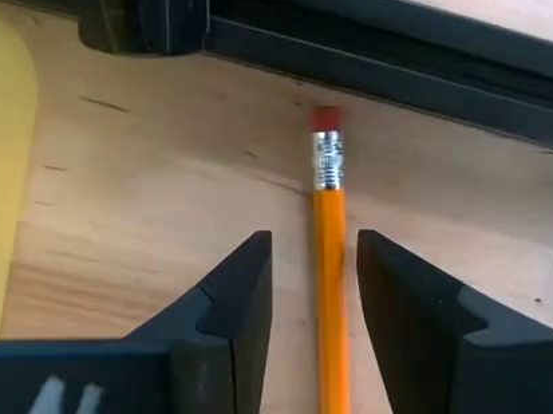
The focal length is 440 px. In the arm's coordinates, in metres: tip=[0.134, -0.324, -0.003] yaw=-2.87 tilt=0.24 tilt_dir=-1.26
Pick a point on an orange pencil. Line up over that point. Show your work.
Orange pencil: pixel (327, 265)
Where the gripper would land: (320, 244)
Offset right in the image ~ 0.003 m
Offset up in the image ~ -0.006 m
Image right, in the arm's axes = (cos(yaw), sin(yaw)) = (cos(-2.87), sin(-2.87)) = (-0.963, -0.268)
Image up, in the arm's axes = (-sin(yaw), cos(yaw)) = (0.268, -0.963)
Move = offset right * image right + offset up * image up = 0.003 * (-0.963, -0.268) + (-0.006) * (0.268, -0.963) = (-0.004, 0.005) m
New position = tip + move = (0.134, -0.324) + (-0.004, 0.005) = (0.130, -0.319) m
Length of the move = sqrt((-0.004)**2 + 0.005**2) = 0.006 m
Lined up before moving (within 0.02 m)? 0.006 < 0.02, so yes
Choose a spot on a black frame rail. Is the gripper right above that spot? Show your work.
Black frame rail: pixel (405, 59)
Where the gripper would land: (320, 244)
Offset right in the image ~ 0.016 m
Offset up in the image ~ 0.044 m
Image right, in the arm's axes = (cos(yaw), sin(yaw)) = (cos(-2.87), sin(-2.87)) = (-0.963, -0.268)
Image up, in the arm's axes = (-sin(yaw), cos(yaw)) = (0.268, -0.963)
Move = offset right * image right + offset up * image up = 0.016 * (-0.963, -0.268) + 0.044 * (0.268, -0.963) = (-0.004, -0.047) m
New position = tip + move = (0.134, -0.324) + (-0.004, -0.047) = (0.130, -0.371) m
Length of the move = sqrt((-0.004)**2 + (-0.047)**2) = 0.047 m
Lined up (within 0.02 m)? 0.047 >= 0.02, so no
